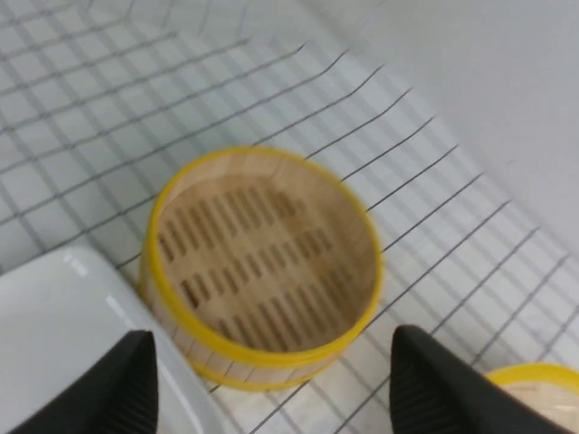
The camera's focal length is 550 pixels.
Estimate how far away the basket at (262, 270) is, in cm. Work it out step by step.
Actual span ≈ 22.1 cm
Edges: (187, 166), (333, 360)
Span in the image = sqrt((333 - 187)^2 + (360 - 166)^2) = 243 px
Distance = focal length * actual span / span in the image = 550 * 22.1 / 243 = 50.0 cm
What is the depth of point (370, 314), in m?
0.474
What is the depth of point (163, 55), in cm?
68.8
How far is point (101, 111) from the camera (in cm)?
61.2
